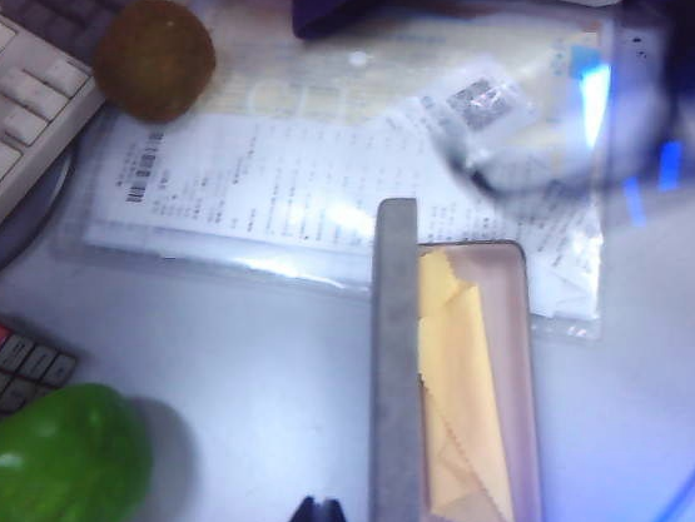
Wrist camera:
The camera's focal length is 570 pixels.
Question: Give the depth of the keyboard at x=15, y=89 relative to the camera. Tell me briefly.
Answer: 35.3 cm from the camera.

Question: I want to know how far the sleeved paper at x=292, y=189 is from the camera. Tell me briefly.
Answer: Looks like 33.9 cm.

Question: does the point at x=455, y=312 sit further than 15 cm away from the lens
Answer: yes

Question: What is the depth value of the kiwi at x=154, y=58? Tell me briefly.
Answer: About 32.8 cm.

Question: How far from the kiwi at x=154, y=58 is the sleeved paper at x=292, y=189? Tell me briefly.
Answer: Estimated: 10.4 cm.

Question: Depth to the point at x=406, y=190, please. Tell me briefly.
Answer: The camera is 32.7 cm from the point at x=406, y=190.

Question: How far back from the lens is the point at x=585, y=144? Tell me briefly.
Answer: Approximately 32.2 cm.

